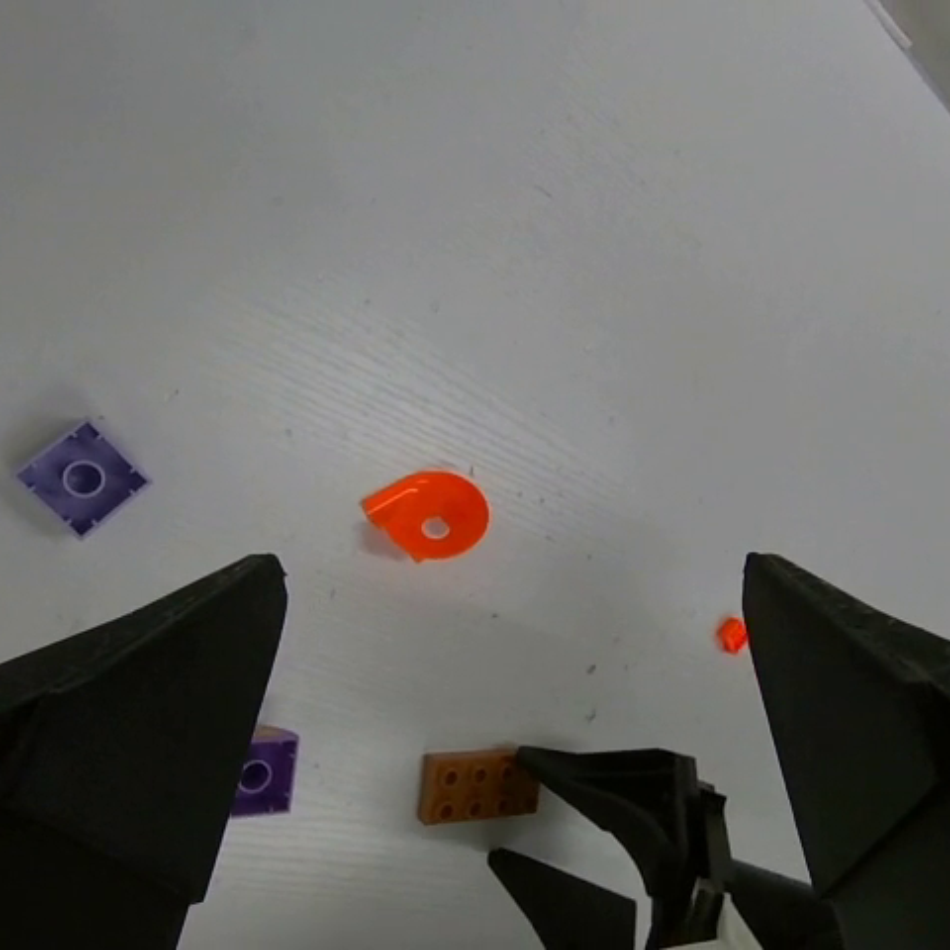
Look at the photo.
Input: For the orange-brown brick at pixel 468,786 to end up at the purple lego at pixel 82,475, does it shift right or left?
A: right
B: left
Output: B
Input: Direction in the image for moving the purple lego at pixel 82,475 to the orange-brown brick at pixel 468,786? Pick up or down.
A: down
B: up
Output: A
